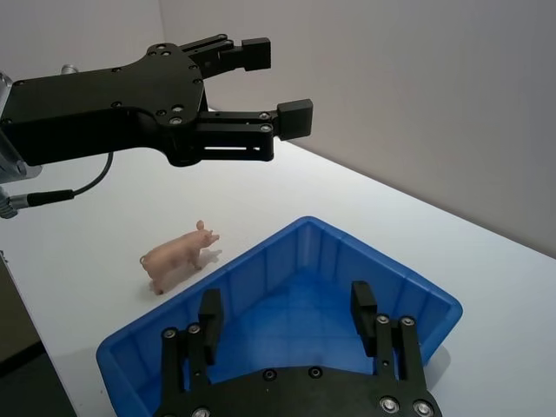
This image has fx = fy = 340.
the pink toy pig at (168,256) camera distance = 36.5 centimetres
